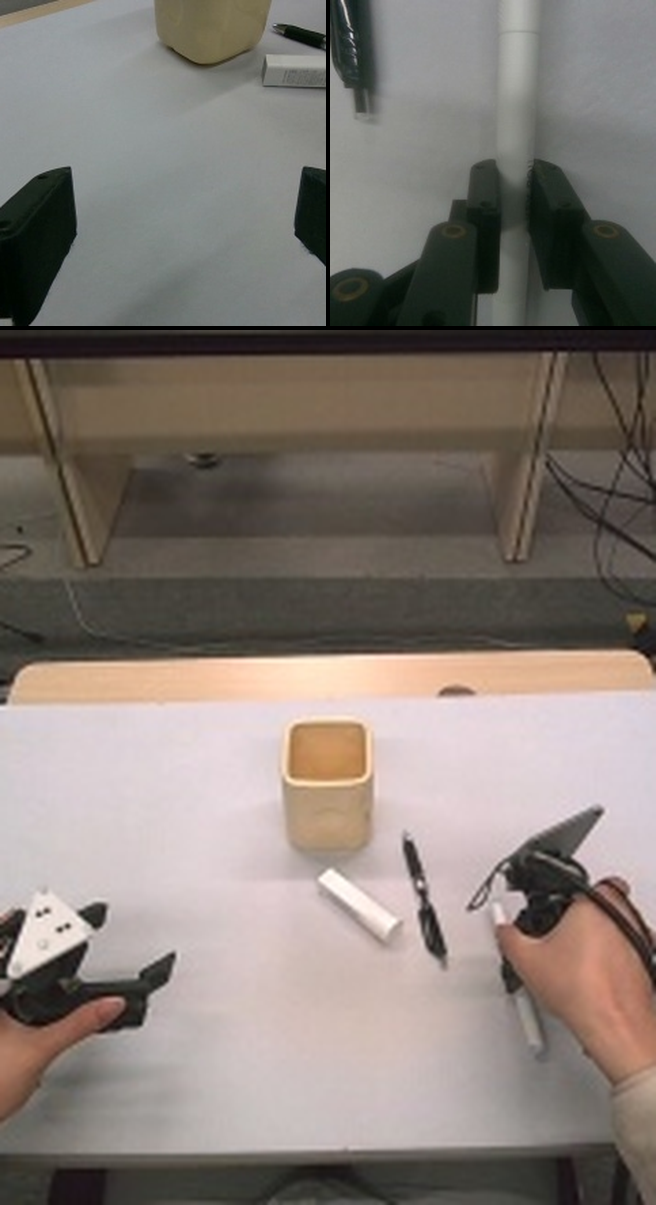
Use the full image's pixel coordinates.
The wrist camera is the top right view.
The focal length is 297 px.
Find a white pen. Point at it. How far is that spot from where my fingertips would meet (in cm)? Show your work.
Where the fingertips would meet: at (510, 180), depth ≈ 11.2 cm
White pen: at (515, 102), depth ≈ 8.4 cm
Forward = object depth − fingertip depth = 8.4 − 11.2 = -2.8 cm
Right of the fingertips ≈ -0.1 cm
Down from the fingertips ≈ -2.4 cm
Distance = √(forward² + right² + down²) = √((-2.8)² + (-0.1)² + (-2.4)²) = 3.7 cm
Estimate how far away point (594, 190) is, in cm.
11.0
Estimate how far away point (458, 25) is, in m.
0.11
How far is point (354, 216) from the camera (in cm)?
13.0
